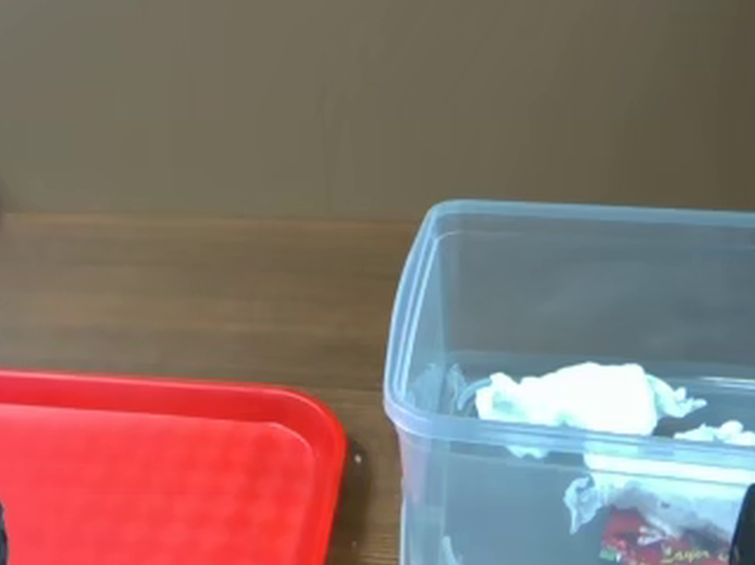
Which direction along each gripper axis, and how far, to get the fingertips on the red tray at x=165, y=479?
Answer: left by 98 mm; down by 183 mm; forward by 209 mm
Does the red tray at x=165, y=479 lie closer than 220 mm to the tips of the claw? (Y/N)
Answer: N
